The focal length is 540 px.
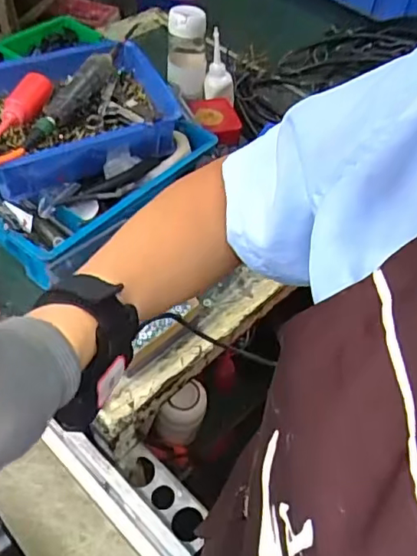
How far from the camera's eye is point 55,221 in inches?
33.23

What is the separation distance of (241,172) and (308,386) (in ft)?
0.571

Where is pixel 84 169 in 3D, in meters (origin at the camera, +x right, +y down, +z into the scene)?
(-0.192, -0.170, 0.852)

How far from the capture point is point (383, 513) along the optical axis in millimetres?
206

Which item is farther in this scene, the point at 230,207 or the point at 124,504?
the point at 124,504

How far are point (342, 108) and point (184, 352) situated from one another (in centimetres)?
49.6

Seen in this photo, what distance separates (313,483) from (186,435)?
2.684 feet

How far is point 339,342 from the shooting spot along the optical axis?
257mm

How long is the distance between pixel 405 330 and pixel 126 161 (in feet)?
2.301

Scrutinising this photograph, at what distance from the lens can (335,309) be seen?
10.69 inches

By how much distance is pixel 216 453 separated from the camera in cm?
114.5

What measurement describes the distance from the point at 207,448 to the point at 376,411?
0.965m

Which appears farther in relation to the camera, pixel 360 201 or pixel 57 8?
pixel 57 8

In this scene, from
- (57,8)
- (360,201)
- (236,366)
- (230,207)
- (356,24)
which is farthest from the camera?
(57,8)

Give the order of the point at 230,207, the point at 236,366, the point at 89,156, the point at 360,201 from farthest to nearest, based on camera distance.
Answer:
the point at 236,366 > the point at 89,156 > the point at 230,207 > the point at 360,201

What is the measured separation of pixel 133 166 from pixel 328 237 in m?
0.643

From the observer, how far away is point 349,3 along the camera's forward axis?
133.9 centimetres

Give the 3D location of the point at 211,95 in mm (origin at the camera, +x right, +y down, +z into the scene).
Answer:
(7, -338, 1007)

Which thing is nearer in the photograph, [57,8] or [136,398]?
[136,398]

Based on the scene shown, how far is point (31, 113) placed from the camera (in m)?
0.828

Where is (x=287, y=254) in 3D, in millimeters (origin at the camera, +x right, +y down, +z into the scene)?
(50, -15, 343)

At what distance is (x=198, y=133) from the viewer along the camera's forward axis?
0.912 metres

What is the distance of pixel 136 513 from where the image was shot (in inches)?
24.58
